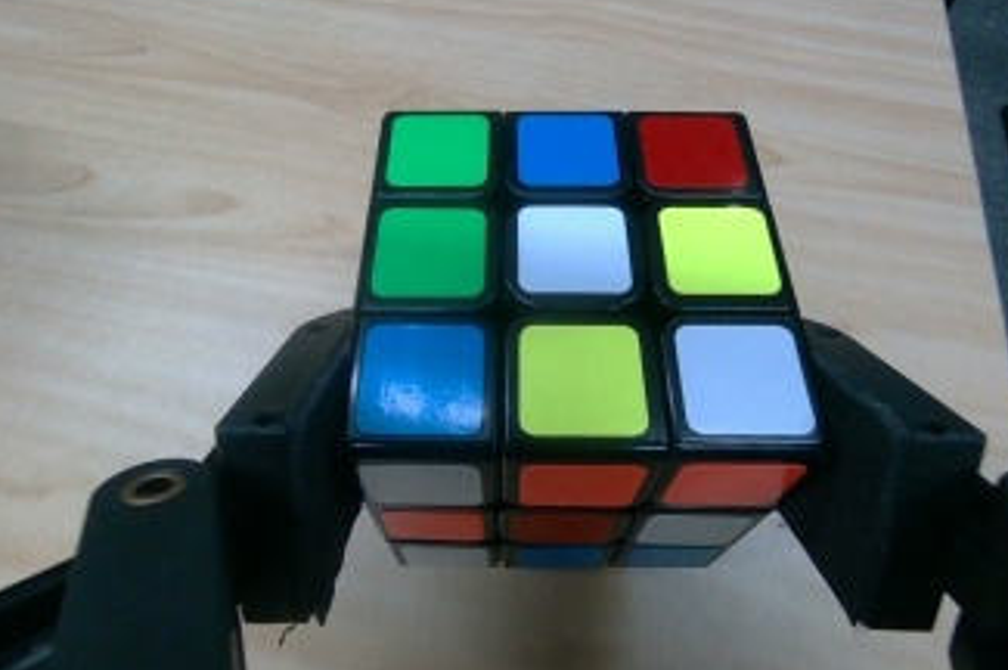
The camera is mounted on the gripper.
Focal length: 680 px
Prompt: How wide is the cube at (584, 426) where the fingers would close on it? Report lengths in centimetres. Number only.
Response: 5.1

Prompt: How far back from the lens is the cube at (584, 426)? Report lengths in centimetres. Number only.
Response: 7.3

